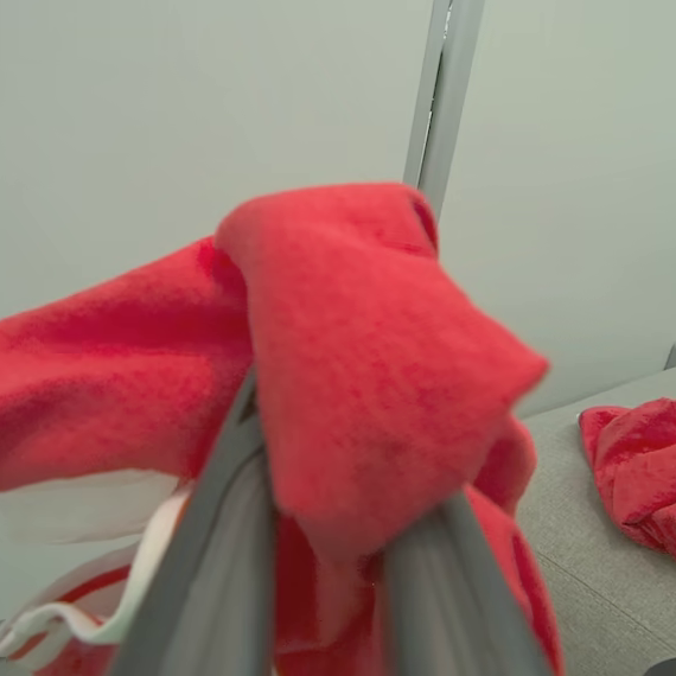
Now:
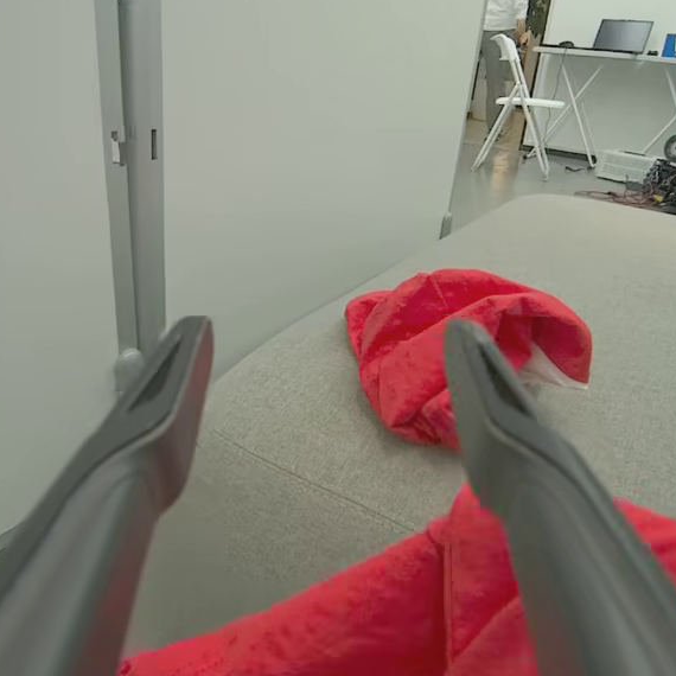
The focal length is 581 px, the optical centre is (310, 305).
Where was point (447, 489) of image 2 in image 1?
[665, 590]
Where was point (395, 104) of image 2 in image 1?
[639, 231]
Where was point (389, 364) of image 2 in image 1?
[625, 470]
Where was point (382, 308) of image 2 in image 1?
[623, 421]
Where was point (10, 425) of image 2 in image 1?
hidden
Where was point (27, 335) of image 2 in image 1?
hidden
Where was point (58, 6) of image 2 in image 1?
[382, 140]
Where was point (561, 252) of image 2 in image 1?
out of view
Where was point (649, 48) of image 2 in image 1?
out of view
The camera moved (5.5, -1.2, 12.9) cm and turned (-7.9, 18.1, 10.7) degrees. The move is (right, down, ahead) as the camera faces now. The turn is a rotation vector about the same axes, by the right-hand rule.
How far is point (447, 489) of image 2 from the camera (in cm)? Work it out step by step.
Same point in image 1: (665, 590)
Lens distortion: too large to triangulate
Depth ~ 37.3 cm
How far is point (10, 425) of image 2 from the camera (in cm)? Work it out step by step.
Same point in image 1: hidden, so can't triangulate
Depth ~ 60.7 cm
